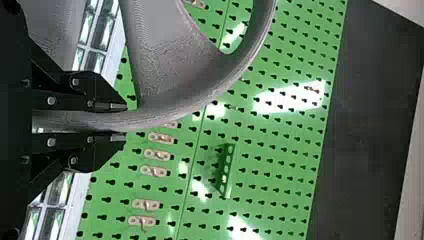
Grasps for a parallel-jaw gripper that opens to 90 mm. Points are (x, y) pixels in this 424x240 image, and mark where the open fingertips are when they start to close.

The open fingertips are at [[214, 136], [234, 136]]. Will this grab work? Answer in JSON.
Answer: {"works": false, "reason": "misses"}

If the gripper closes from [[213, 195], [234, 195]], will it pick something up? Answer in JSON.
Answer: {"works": false, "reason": "off_balance"}

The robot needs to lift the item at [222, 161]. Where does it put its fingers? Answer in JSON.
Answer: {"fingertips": [[217, 168], [238, 171]]}

